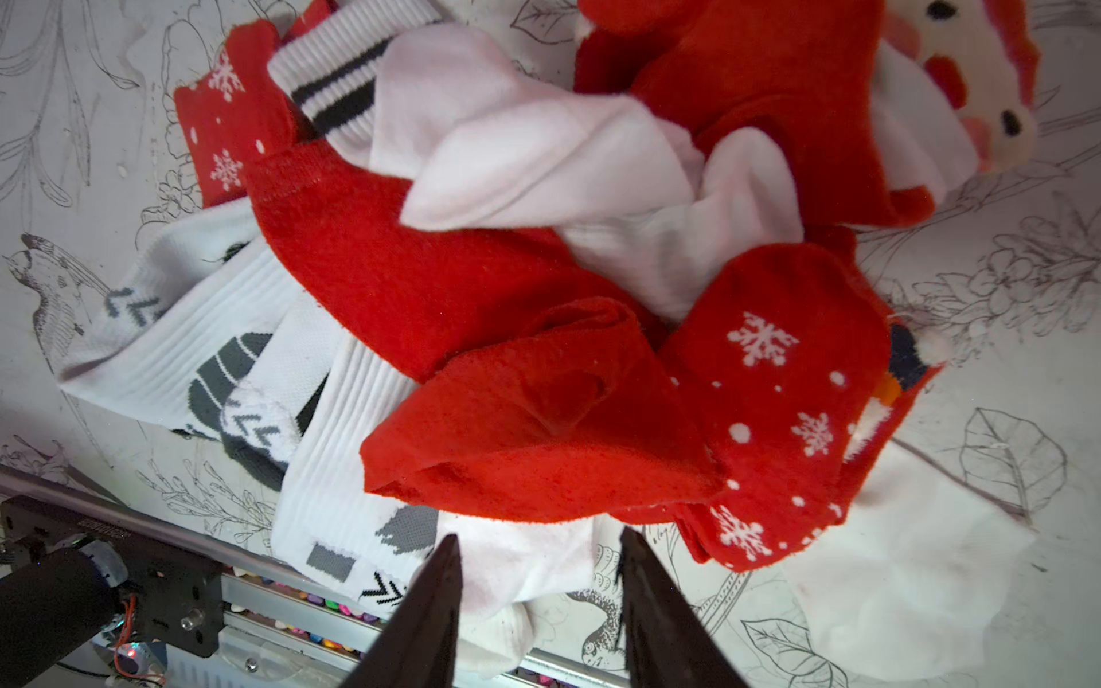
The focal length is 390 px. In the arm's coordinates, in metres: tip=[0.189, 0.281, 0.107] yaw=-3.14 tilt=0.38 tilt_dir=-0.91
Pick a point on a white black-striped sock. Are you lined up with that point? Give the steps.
White black-striped sock: pixel (323, 70)
Going straight down, the gripper lands at: (591, 413)
Error right in the image ≈ -0.104 m
Error up in the image ≈ 0.136 m
Image right, in the arm's axes = (cos(yaw), sin(yaw)) = (cos(-3.14), sin(-3.14)) = (-1.000, -0.002)
Image up, in the arm's axes = (-sin(yaw), cos(yaw)) = (0.002, -1.000)
Move = error right × image right + error up × image up = -0.104 × (-1.000, -0.002) + 0.136 × (0.002, -1.000) = (0.104, -0.136) m
Goal = tip + move = (0.189, 0.281) + (0.104, -0.136) = (0.293, 0.145) m
Distance to move = √(0.104² + (-0.136)²) = 0.171 m
Lined up (within 0.02 m)? 0.171 ≥ 0.02, so no
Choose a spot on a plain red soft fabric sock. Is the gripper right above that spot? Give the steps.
Plain red soft fabric sock: pixel (770, 65)
Going straight down, the gripper lands at: (591, 413)
Error right in the image ≈ 0.056 m
Error up in the image ≈ 0.123 m
Image right, in the arm's axes = (cos(yaw), sin(yaw)) = (cos(-3.14), sin(-3.14)) = (-1.000, -0.002)
Image up, in the arm's axes = (-sin(yaw), cos(yaw)) = (0.002, -1.000)
Move = error right × image right + error up × image up = 0.056 × (-1.000, -0.002) + 0.123 × (0.002, -1.000) = (-0.056, -0.123) m
Goal = tip + move = (0.189, 0.281) + (-0.056, -0.123) = (0.133, 0.158) m
Distance to move = √((-0.056)² + (-0.123)²) = 0.135 m
Lined up (within 0.02 m)? 0.135 ≥ 0.02, so no
